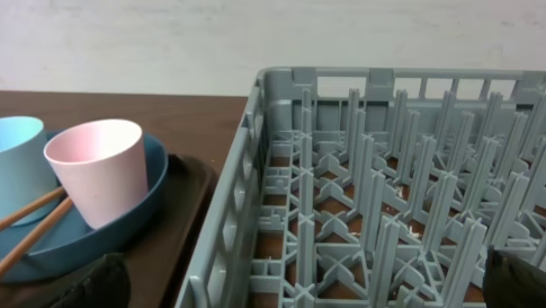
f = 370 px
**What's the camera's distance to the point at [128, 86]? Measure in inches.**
25.0 inches

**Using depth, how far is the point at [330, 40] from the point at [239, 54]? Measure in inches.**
5.7 inches

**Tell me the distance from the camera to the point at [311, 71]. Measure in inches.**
17.1 inches

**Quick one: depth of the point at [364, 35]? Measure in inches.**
21.3 inches

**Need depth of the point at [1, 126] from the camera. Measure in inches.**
14.1 inches

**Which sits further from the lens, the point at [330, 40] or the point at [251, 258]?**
the point at [330, 40]

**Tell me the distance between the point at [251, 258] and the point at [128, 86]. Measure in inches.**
17.8 inches

